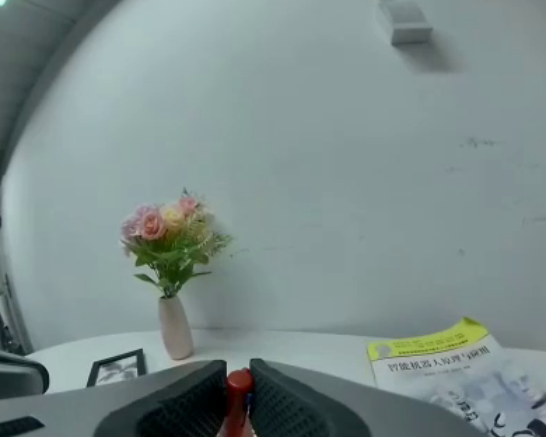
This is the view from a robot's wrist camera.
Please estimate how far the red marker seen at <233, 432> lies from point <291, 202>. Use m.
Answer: about 0.38 meters
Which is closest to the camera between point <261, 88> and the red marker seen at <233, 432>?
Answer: the red marker seen at <233, 432>
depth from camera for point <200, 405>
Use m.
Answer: about 0.07 meters
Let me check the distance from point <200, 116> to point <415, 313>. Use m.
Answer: about 0.63 meters
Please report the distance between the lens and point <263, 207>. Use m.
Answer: about 0.44 meters
